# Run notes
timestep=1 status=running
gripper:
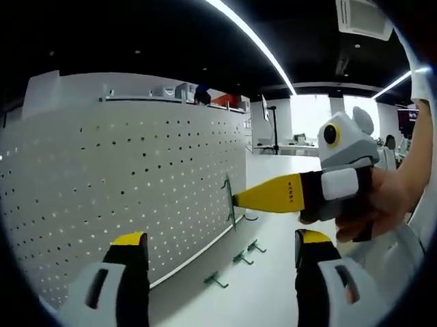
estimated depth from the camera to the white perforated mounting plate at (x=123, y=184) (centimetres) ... 18.6
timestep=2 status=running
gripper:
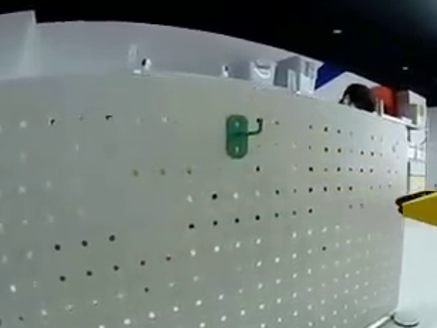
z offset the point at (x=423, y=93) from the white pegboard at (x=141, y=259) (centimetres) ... 408.7
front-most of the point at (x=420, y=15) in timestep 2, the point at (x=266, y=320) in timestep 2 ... point at (x=266, y=320) in timestep 2
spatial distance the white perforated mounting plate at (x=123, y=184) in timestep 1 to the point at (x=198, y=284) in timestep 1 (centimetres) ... 25.8
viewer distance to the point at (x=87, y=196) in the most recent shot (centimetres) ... 24.2
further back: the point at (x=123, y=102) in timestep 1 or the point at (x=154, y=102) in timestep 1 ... point at (x=154, y=102) in timestep 1
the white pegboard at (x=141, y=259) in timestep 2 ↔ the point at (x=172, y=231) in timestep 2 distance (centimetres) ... 3.9
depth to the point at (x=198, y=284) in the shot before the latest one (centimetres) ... 23.7
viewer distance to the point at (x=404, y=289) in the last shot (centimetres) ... 56.4
